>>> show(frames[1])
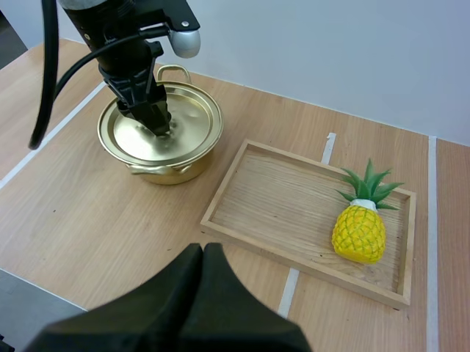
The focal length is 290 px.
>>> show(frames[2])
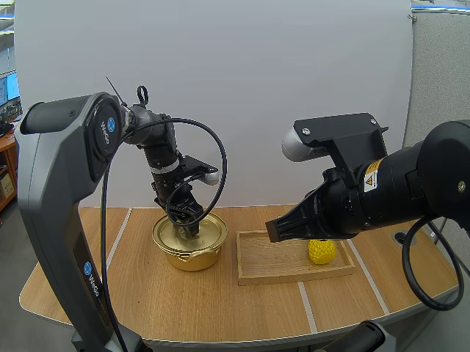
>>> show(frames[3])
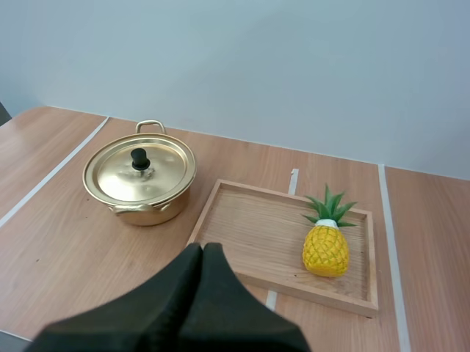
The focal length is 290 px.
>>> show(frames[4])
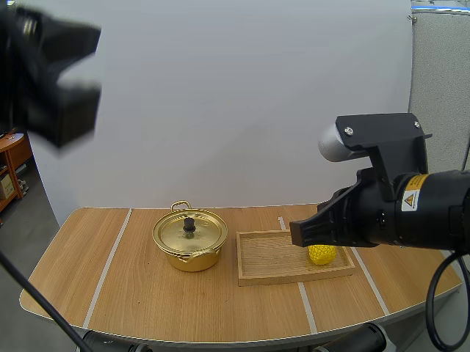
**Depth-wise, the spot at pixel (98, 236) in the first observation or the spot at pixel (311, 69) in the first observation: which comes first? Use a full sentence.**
Of the spot at pixel (98, 236) in the first observation and the spot at pixel (311, 69) in the first observation, the shallower in depth is the spot at pixel (98, 236) in the first observation.

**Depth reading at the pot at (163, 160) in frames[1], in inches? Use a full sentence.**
The pot at (163, 160) in frames[1] is at a depth of 14.4 inches.

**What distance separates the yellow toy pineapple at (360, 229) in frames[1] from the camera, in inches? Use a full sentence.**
The photo places the yellow toy pineapple at (360, 229) in frames[1] at a depth of 12.8 inches.

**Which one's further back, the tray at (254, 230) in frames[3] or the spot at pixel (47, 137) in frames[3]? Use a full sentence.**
Comparing how far the tray at (254, 230) in frames[3] and the spot at pixel (47, 137) in frames[3] are from the camera, the farther is the spot at pixel (47, 137) in frames[3].

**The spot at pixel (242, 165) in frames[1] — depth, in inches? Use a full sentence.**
The z-distance from the camera to the spot at pixel (242, 165) in frames[1] is 17.5 inches.

